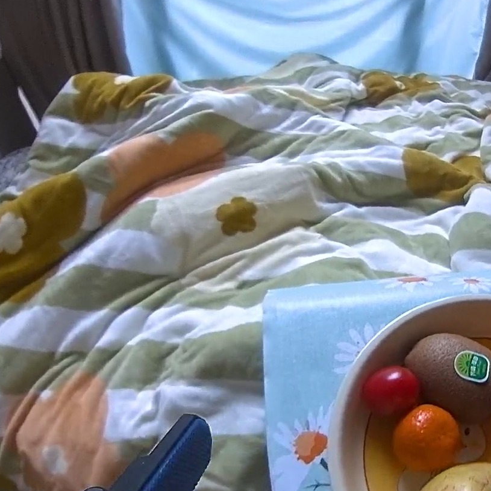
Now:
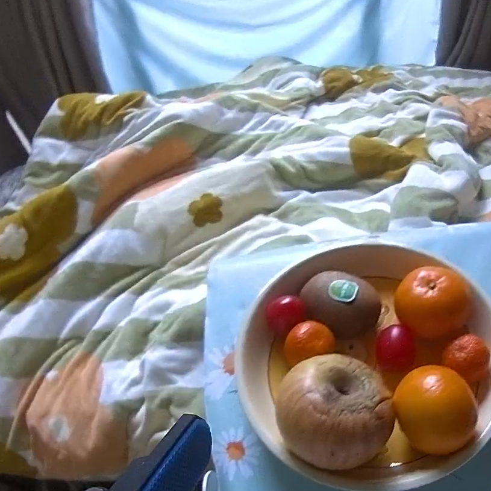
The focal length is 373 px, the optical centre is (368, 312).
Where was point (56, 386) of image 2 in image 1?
[51, 409]
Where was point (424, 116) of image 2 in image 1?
[476, 133]
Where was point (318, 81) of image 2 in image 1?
[359, 84]
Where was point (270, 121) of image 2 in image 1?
[310, 122]
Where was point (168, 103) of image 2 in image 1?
[196, 90]
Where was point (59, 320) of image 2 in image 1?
[58, 331]
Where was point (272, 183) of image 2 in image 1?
[314, 192]
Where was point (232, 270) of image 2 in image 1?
[296, 311]
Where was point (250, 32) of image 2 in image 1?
[285, 26]
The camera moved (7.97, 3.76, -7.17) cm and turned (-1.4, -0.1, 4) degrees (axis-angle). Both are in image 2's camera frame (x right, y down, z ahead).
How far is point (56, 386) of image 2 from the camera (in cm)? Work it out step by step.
Same point in image 1: (51, 409)
Lens distortion: too large to triangulate
Depth by eye ≈ 44.3 cm
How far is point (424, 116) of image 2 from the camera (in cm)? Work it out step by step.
Same point in image 1: (476, 133)
Lens distortion: too large to triangulate
Depth by eye ≈ 82.5 cm
